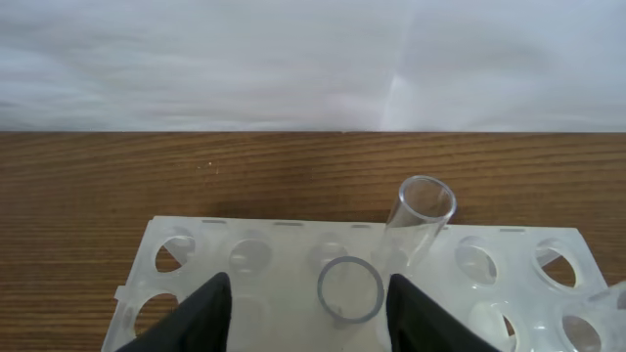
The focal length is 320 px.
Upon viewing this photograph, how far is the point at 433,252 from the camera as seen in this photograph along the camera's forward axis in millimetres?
127

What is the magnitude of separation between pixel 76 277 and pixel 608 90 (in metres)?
0.43

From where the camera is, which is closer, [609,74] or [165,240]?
[165,240]

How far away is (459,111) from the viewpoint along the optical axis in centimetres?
27.3

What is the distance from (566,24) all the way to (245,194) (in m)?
0.26

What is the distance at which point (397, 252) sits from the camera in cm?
12.5

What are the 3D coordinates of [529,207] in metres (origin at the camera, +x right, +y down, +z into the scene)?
(0.172, 0.024, 0.243)

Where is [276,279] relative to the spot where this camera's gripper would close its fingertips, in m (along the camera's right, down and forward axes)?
(-0.012, 0.004, 0.025)

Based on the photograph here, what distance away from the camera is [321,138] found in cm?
29.1

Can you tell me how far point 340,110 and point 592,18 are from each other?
0.583 ft

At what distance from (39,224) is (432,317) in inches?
11.65

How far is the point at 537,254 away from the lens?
12.5 centimetres

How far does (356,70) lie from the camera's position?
0.24 metres

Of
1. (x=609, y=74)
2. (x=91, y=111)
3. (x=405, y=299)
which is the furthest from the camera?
(x=91, y=111)

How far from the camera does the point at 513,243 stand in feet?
0.42

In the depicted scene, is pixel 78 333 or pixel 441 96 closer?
pixel 78 333

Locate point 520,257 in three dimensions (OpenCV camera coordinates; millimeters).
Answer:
(85, 32, 125)

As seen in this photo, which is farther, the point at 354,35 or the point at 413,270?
the point at 354,35

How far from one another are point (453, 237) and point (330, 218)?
119 mm

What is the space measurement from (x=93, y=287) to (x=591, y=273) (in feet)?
0.90

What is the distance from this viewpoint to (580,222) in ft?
0.77

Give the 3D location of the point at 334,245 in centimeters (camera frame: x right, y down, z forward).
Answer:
(1.1, 2.8, 12.7)

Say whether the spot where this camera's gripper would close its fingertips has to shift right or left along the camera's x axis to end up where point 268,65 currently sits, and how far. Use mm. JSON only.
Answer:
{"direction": "left", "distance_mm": 29}

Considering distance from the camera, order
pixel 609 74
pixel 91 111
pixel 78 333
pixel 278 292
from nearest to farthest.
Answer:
pixel 278 292 → pixel 78 333 → pixel 609 74 → pixel 91 111

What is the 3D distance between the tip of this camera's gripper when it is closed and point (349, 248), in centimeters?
3.5

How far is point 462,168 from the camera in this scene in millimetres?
267

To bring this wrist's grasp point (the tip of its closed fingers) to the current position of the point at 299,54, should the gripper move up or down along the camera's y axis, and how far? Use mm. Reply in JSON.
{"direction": "up", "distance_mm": 126}
